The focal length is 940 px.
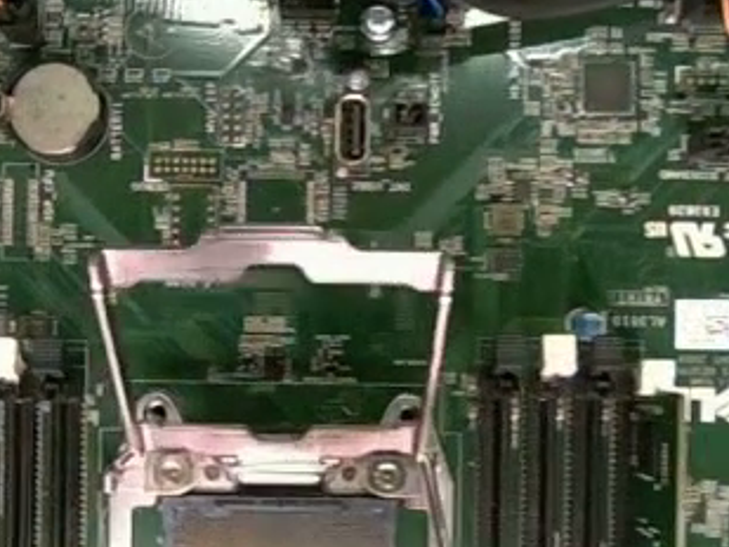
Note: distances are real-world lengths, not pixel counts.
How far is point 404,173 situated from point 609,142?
4.7cm

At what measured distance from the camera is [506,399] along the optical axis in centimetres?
20.2

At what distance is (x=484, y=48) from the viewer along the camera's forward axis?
0.21 meters

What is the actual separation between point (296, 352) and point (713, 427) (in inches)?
3.75

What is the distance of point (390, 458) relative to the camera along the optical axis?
0.20 metres

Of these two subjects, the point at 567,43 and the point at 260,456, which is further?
the point at 567,43

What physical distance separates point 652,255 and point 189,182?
105 millimetres

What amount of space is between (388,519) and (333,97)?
9.4 centimetres

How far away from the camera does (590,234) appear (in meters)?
0.21

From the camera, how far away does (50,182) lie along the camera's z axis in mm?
207

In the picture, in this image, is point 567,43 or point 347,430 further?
point 567,43

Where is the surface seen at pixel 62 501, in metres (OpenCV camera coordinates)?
(-0.066, 0.050, 0.199)

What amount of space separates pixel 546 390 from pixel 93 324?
3.94 inches

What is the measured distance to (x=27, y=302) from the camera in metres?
0.20

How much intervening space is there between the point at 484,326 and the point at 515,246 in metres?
0.02

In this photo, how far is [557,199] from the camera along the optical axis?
21.3 centimetres

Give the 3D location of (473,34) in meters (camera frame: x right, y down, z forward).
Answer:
(0.024, -0.054, 0.215)

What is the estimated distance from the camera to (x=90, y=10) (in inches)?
8.30

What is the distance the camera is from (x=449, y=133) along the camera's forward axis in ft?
0.70

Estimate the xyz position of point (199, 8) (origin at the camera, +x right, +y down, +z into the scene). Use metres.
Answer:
(-0.037, -0.059, 0.212)
